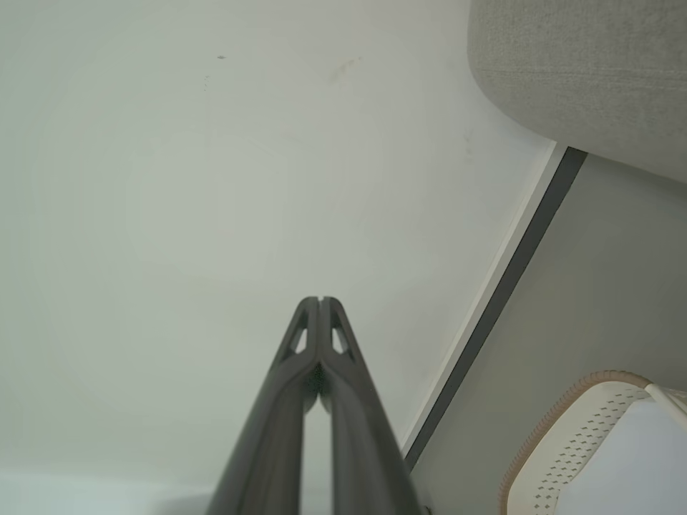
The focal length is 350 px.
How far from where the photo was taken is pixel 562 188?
62.5cm

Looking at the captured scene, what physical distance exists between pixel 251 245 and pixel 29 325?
457 mm

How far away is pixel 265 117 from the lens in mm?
513

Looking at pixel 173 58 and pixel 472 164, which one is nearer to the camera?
pixel 173 58

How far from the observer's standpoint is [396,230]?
625mm

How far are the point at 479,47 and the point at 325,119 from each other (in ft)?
0.766

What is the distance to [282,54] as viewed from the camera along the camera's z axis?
18.95 inches

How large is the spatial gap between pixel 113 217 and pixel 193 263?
0.141 metres

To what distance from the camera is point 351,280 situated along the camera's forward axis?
0.660 metres

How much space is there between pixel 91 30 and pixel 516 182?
0.658 metres

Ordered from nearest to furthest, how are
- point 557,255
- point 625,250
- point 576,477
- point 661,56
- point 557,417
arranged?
point 661,56 → point 557,417 → point 576,477 → point 625,250 → point 557,255

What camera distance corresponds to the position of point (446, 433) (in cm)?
84.9

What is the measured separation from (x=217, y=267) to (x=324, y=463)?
0.609 metres

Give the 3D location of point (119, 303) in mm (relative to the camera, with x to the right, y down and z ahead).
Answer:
(-411, 84, 613)

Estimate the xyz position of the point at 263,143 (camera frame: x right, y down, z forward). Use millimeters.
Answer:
(-119, -169, 528)

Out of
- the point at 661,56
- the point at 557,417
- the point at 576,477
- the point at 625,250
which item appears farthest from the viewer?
the point at 625,250

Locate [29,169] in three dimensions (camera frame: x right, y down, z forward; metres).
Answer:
(-0.466, -0.133, 0.492)

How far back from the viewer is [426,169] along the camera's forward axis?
58.3 cm

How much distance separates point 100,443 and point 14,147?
0.685m

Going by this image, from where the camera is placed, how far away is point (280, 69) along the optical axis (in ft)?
1.603

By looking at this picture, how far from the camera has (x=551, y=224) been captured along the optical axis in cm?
65.5

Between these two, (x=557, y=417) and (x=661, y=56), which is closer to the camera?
(x=661, y=56)

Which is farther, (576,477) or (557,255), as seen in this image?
(557,255)
